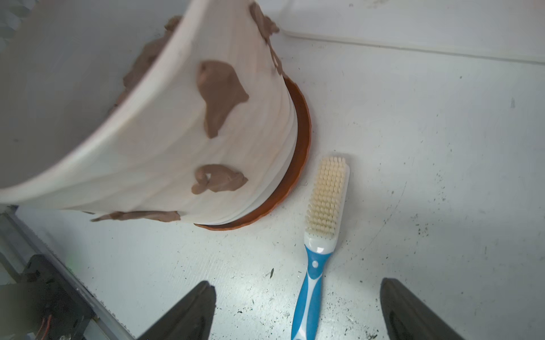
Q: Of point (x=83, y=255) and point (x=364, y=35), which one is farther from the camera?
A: point (x=83, y=255)
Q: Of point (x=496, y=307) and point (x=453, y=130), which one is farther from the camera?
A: point (x=453, y=130)
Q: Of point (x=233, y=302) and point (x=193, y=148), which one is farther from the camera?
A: point (x=233, y=302)
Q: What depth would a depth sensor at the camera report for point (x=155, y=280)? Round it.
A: about 25 cm
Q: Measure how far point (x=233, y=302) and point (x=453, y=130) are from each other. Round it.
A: about 29 cm
